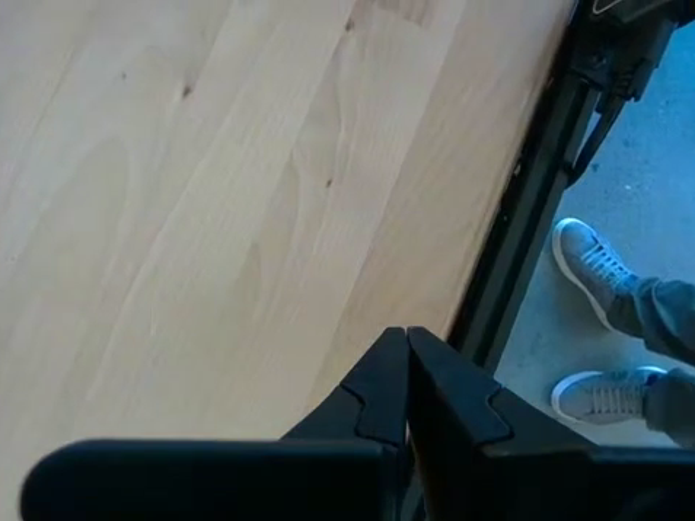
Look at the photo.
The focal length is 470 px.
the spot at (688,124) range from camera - 1176 millimetres.
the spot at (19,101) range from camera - 187 millimetres.
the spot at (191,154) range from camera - 198 millimetres.
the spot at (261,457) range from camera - 35 millimetres.
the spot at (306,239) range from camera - 206 millimetres.
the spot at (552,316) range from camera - 1102 millimetres.
